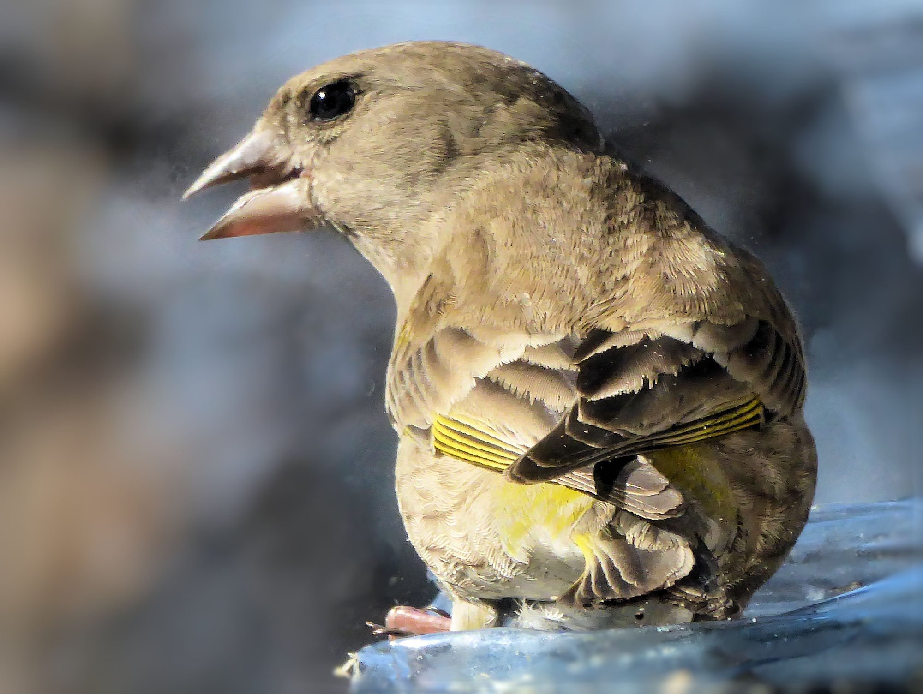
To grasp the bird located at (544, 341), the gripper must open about 5.2 cm.
